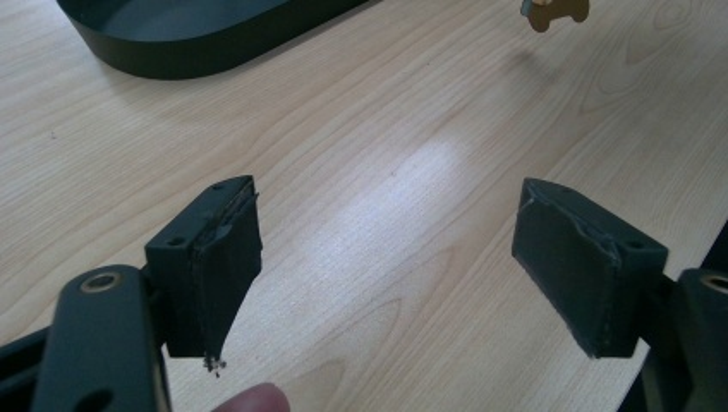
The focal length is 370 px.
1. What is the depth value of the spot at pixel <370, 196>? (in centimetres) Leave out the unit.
21.0
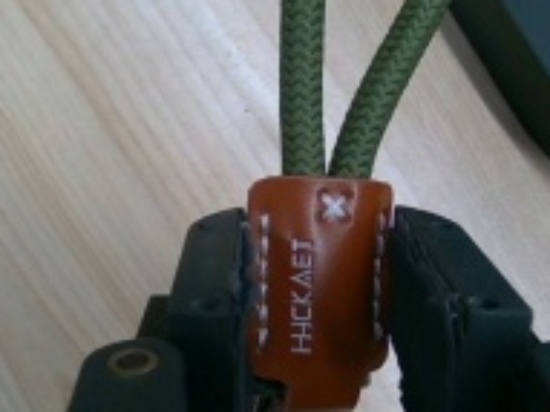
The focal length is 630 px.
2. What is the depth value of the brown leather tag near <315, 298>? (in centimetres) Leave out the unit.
8.5
